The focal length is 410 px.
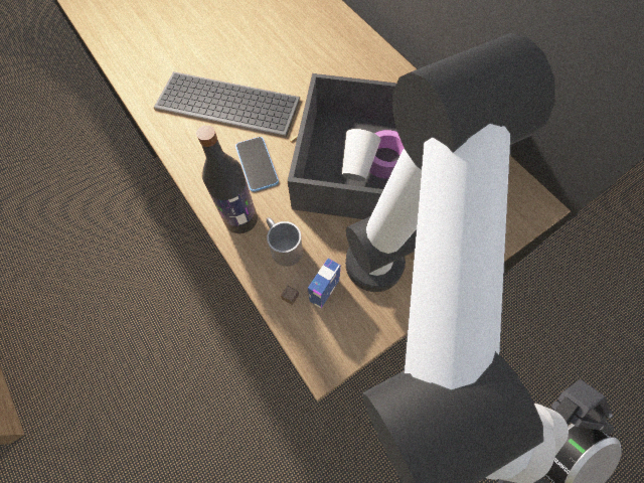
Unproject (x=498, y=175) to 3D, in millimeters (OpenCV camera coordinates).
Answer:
(143, -53, 330)

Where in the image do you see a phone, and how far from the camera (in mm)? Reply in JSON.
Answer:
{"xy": [257, 164], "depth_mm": 981}

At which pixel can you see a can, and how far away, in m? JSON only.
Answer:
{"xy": [586, 457], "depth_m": 0.424}

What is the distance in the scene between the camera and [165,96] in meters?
1.060

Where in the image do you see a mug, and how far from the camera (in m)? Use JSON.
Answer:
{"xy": [284, 240], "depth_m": 0.902}

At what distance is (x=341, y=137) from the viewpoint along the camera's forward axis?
3.342 feet

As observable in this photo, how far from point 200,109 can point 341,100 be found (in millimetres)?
361

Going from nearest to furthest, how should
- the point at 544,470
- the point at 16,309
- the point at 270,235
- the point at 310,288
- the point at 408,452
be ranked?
the point at 408,452, the point at 544,470, the point at 310,288, the point at 270,235, the point at 16,309

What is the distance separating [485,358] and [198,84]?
40.33 inches

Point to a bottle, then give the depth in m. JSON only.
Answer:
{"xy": [226, 184], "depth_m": 0.739}

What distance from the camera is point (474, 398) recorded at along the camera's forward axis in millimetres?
292

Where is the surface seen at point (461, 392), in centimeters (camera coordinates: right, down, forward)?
(10.1, 11.0, 29.6)

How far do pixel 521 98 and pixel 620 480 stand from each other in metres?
1.764

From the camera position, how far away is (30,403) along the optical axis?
1.595 m

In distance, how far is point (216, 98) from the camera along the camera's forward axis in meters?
1.056

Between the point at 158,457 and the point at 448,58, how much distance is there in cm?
167.3

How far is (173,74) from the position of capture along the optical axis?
109.0cm

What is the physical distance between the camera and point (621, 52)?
0.713 metres

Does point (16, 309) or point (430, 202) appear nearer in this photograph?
point (430, 202)

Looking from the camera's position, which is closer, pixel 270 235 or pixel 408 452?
pixel 408 452

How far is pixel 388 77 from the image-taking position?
43.43 inches
